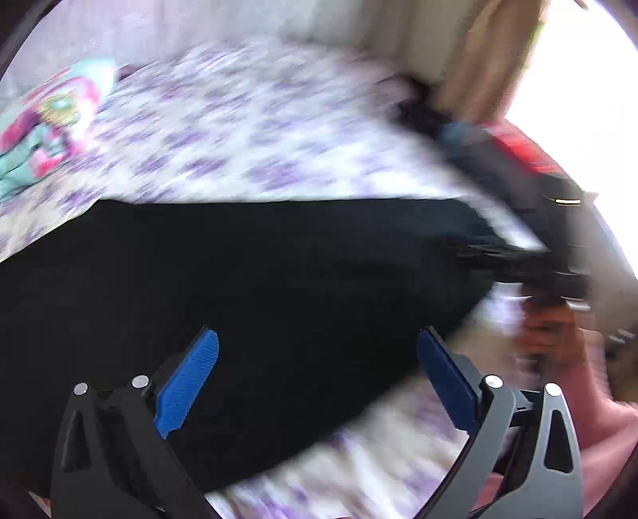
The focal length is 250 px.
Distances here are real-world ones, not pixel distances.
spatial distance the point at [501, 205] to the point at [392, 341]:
48 cm.
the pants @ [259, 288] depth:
17 cm.
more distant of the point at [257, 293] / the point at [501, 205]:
The point at [501, 205].
